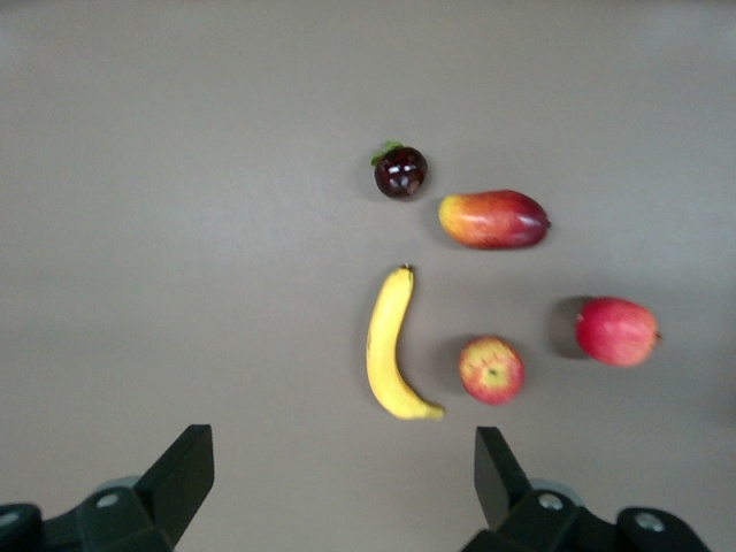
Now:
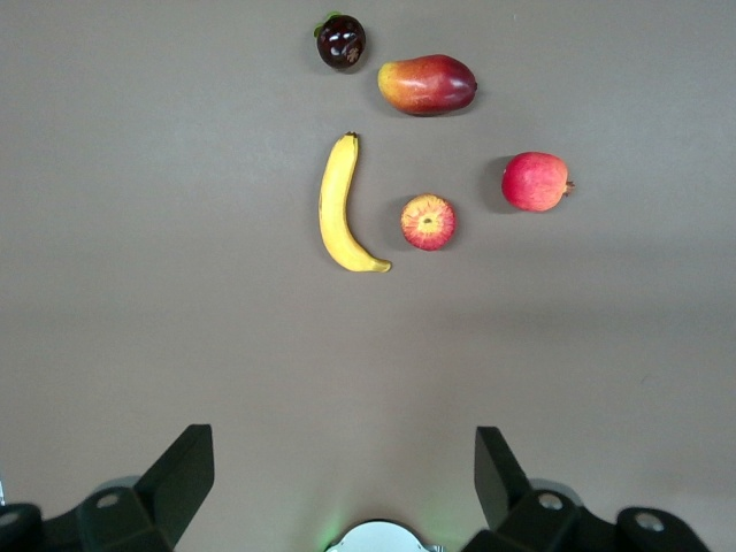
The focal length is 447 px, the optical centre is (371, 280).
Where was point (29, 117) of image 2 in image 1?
[65, 231]
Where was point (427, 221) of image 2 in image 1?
[491, 372]
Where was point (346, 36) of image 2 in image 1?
[407, 168]
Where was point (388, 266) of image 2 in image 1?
[441, 413]
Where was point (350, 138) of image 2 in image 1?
[405, 272]
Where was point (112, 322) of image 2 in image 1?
[123, 453]
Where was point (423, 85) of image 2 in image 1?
[491, 223]
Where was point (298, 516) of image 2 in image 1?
out of view
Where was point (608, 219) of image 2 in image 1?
[699, 372]
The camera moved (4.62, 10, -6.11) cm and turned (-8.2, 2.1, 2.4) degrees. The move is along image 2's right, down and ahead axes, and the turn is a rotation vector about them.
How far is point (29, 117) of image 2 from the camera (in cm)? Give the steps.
Same point in image 1: (65, 231)
Lens distortion: small
Corrected for the turn = (65, 231) rotated by (8.2, -2.1, -2.4) degrees = (29, 177)
Parallax in y = 177 - 117 = 60 px
Pixels from centre = 177 - 280 = -103 px
Depth = (focal length × move down - pixels from centre × move ahead) / parallax = (447 × 10 - (-103) × (-6.11)) / 60 = (4470 - 629.33) / 60 = 3840.67 / 60 = 64.0 cm
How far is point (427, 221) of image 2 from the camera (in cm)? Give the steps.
Same point in image 1: (491, 372)
Lens distortion: small
Corrected for the turn = (491, 372) rotated by (8.2, -2.1, -2.4) degrees = (474, 302)
Parallax in y = 302 - 221 = 81 px
Pixels from centre = 302 - 280 = 22 px
Depth = (focal length × move down - pixels from centre × move ahead) / parallax = (447 × 10 - 22 × (-6.11)) / 81 = (4470 - (-134.42)) / 81 = 4604.42 / 81 = 56.8 cm
